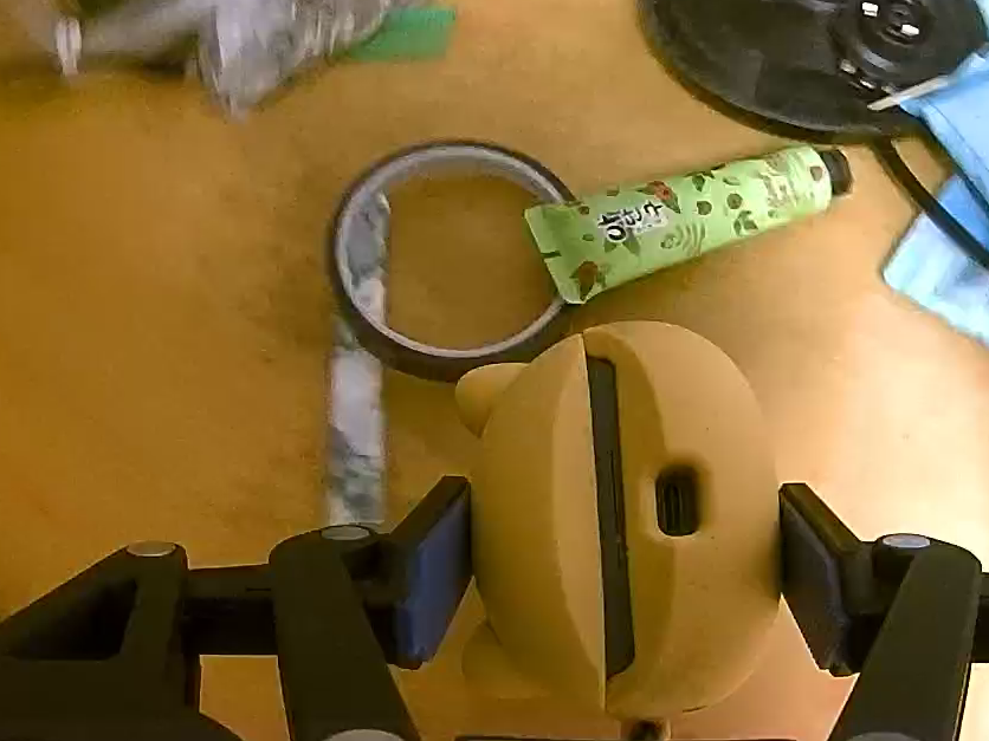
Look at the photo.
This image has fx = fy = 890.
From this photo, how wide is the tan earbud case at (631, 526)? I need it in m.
0.041 metres.
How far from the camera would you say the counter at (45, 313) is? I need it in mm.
275 millimetres.
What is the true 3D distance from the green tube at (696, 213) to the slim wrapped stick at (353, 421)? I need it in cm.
12.2 centimetres.
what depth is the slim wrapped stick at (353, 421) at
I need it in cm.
25.0 centimetres.
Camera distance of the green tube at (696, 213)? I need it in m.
0.278 metres.
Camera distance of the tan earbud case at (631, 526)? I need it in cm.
11.0 centimetres.
